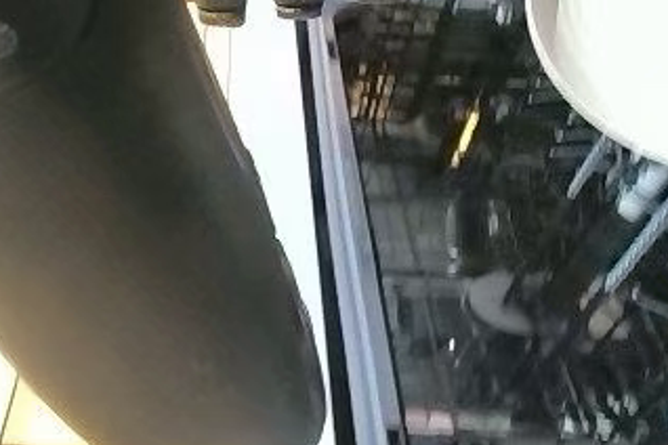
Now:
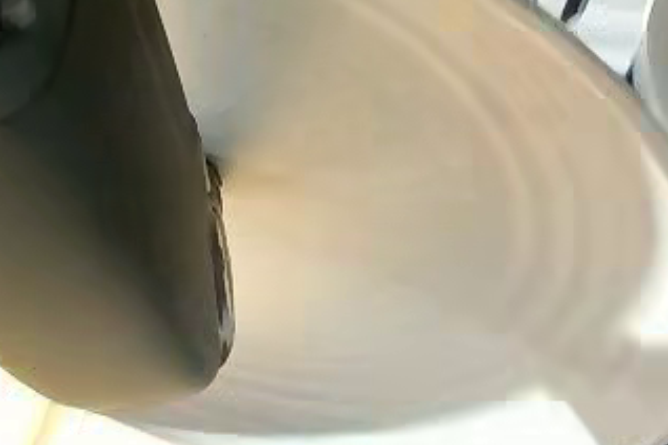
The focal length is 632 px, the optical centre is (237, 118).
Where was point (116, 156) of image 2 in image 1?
on the gripper
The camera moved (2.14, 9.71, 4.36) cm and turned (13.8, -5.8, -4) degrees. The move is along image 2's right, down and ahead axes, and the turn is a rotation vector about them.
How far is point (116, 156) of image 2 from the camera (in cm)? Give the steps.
In image 1: it moves with the camera, so can't triangulate
Depth by eye ≈ 6.5 cm
